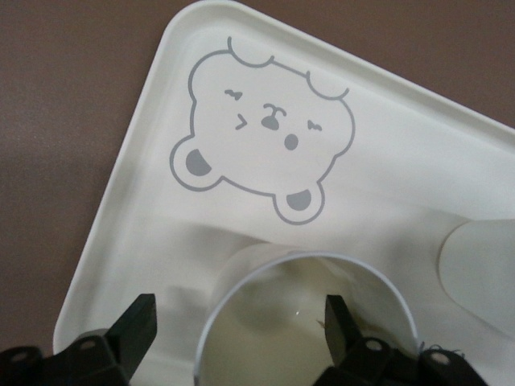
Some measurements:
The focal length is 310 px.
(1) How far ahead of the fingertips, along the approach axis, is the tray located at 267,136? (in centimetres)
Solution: 2.7 centimetres
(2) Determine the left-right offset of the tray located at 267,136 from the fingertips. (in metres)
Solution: right by 0.015 metres
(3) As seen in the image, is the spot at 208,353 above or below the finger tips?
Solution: below
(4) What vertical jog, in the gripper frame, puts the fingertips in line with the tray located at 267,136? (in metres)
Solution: up by 0.095 metres
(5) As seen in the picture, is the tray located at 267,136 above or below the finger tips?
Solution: above
